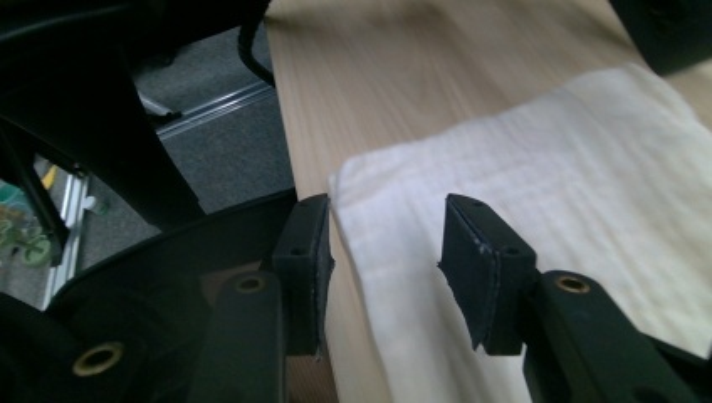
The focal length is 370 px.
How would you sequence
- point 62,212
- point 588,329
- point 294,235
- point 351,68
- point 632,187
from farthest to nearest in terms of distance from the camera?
point 62,212, point 351,68, point 632,187, point 294,235, point 588,329

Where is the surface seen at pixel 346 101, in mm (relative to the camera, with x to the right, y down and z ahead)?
(-5, -54, 198)

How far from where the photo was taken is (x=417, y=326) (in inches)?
5.19

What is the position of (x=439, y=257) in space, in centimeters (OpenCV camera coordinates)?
(3.3, 2.2, 14.2)

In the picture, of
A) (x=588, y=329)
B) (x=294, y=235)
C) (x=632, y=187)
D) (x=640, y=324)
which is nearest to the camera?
(x=588, y=329)

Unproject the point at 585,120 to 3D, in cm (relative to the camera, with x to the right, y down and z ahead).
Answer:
(10.0, -3.5, 15.7)

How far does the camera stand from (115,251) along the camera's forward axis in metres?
1.037

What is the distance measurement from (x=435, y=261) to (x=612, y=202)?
70mm

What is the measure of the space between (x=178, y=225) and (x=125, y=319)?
0.205 meters

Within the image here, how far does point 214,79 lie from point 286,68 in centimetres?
125.9

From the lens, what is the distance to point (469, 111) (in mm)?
175

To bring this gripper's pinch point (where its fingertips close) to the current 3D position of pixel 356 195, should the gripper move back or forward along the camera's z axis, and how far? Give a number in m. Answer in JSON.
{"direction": "forward", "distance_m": 0.053}

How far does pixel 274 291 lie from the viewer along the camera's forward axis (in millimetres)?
67

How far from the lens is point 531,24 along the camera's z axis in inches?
7.63

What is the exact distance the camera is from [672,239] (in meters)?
0.126

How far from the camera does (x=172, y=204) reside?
388 mm

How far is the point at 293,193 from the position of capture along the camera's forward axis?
0.368 metres

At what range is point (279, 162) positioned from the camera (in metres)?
1.061

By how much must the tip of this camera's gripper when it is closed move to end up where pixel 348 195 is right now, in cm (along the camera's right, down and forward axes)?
(-1.2, -0.9, 5.5)

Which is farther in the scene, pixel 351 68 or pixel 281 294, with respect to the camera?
pixel 351 68

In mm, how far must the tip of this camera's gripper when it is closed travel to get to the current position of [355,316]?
47

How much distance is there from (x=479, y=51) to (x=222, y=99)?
1.225m

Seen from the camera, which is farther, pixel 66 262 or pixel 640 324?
pixel 66 262

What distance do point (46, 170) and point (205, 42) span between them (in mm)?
737

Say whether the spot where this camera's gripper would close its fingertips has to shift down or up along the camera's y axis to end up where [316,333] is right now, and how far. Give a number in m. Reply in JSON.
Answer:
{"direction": "down", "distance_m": 0.021}

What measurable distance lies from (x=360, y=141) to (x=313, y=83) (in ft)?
0.186

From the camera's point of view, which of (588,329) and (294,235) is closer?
(588,329)
